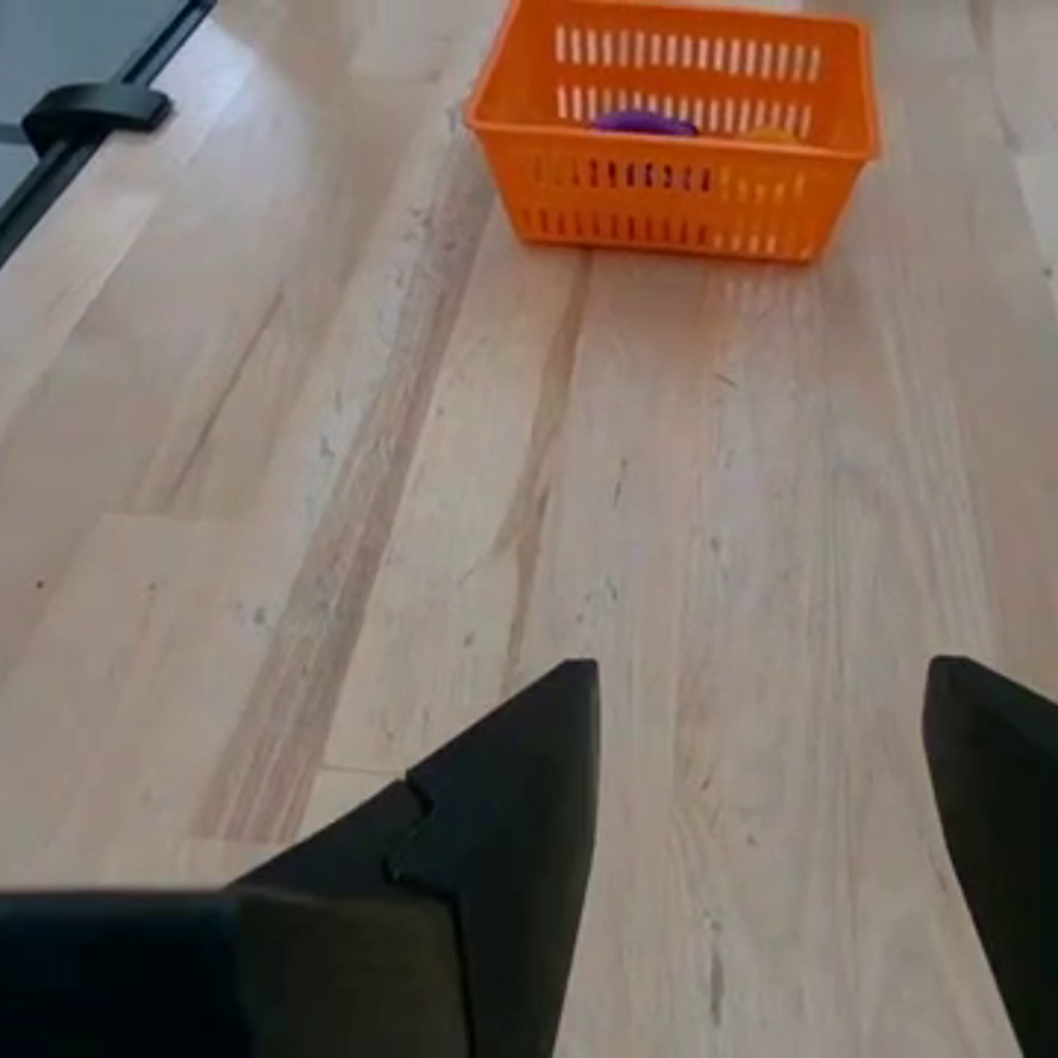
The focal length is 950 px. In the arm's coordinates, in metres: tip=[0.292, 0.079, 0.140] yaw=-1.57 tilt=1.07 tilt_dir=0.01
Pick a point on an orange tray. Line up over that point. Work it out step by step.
Orange tray: at (718, 192)
Where the gripper would land: (722, 1020)
Offset right in the picture ≈ 0.004 m
Offset up in the picture ≈ 0.274 m
Picture right, in the arm's axes = (cos(yaw), sin(yaw)) = (cos(-1.57), sin(-1.57)) = (0.001, -1.000)
Picture up, in the arm's axes = (-sin(yaw), cos(yaw)) = (1.000, 0.001)
Move = offset right * picture right + offset up * picture up = 0.004 * (0.001, -1.000) + 0.274 * (1.000, 0.001) = (0.274, -0.004) m
Target = tip + move = (0.292, 0.079) + (0.274, -0.004) = (0.566, 0.075) m
Distance to move = sqrt(0.274^2 + (-0.004)^2) = 0.274 m
Lined up to begin with (within 0.02 m)? 0.274 >= 0.02, so no
